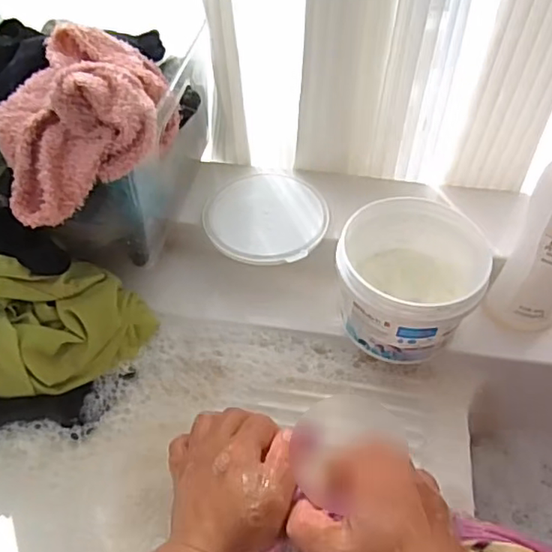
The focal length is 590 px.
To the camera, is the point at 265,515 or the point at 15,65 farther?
the point at 15,65

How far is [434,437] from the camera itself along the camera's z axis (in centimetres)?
51.7

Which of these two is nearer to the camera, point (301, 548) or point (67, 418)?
point (301, 548)

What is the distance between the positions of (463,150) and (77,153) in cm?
38.1

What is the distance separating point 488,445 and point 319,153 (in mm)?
353

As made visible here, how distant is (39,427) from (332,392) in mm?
261

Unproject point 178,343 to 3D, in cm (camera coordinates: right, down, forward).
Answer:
(-9.4, 6.5, 56.4)

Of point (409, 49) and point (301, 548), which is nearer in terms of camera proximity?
point (301, 548)

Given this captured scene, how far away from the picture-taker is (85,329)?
1.656 ft

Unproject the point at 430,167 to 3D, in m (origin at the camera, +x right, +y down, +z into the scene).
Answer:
(0.167, -0.117, 0.637)

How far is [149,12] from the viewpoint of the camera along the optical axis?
834mm

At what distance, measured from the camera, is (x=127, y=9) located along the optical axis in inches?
32.20

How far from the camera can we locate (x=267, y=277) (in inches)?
23.37

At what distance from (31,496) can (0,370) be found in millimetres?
106

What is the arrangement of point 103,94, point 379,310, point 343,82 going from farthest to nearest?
point 343,82, point 379,310, point 103,94

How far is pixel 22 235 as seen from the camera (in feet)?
1.580

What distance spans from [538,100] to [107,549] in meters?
0.527

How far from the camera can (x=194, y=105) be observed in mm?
565

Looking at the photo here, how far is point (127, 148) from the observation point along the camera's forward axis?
42.8 centimetres

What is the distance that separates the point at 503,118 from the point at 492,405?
1.442ft

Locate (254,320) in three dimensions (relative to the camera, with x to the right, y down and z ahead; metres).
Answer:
(-0.021, 0.044, 0.579)

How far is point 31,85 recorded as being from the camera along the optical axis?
0.516 m

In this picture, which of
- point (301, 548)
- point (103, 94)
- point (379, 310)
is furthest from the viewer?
point (379, 310)
